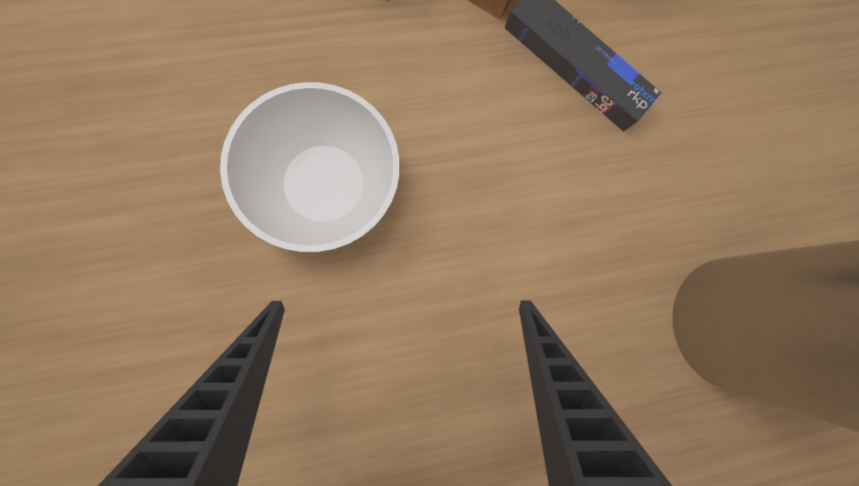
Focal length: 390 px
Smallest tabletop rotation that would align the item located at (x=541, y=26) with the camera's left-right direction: 41°
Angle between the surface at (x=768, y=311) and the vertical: 1°
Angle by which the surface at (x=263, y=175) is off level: 51°
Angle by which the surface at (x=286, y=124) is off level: 61°
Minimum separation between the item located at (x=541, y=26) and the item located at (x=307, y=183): 110 mm
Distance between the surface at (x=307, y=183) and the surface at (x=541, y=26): 166 mm
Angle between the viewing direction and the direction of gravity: 9°
